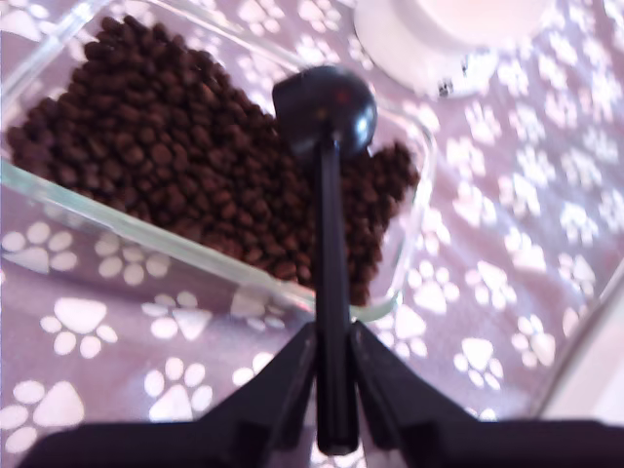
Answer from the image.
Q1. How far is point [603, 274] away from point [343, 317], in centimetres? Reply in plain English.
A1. About 26.9 cm apart.

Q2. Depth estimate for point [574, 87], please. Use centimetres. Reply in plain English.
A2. Close to 38.1 cm.

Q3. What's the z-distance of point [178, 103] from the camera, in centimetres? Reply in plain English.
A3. I'd say 21.9 cm.

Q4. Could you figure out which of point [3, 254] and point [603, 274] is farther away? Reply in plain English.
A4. Point [603, 274], I'd say.

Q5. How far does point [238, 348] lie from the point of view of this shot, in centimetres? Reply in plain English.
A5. It's roughly 21.3 cm from the lens.

